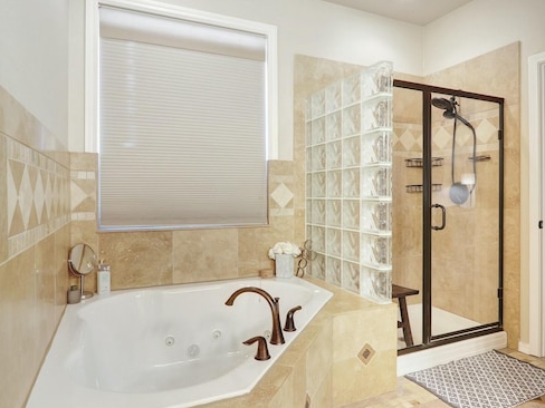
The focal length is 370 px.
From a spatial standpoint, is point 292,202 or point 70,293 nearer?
point 70,293

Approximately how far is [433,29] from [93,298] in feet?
11.6

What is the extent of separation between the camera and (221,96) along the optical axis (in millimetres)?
2737

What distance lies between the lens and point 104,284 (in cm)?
232

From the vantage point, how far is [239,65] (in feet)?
9.16

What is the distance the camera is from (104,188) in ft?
8.01

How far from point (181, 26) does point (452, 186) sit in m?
2.28

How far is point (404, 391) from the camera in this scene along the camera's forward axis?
2.16 metres

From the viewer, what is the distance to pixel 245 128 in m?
2.81

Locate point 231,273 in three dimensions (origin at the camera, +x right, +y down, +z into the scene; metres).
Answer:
(-0.29, 0.51, 2.71)

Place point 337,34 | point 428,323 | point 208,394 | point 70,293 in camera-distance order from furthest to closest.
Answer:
1. point 337,34
2. point 428,323
3. point 70,293
4. point 208,394

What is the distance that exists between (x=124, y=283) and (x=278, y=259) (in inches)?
41.6

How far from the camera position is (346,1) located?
306 centimetres

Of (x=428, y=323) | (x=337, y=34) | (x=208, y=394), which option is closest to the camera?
(x=208, y=394)

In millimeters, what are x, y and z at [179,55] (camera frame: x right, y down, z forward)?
(-648, -1038, 2621)

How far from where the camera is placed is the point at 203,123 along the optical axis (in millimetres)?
2688

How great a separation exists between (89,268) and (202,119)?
1229 millimetres

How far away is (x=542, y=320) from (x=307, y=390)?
206 centimetres

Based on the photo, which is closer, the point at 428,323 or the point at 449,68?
the point at 428,323

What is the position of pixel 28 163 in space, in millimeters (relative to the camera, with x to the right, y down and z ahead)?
(-800, -134, 1244)

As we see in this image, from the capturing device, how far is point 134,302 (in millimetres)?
2283

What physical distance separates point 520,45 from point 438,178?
3.85 ft

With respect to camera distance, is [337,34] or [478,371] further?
[337,34]
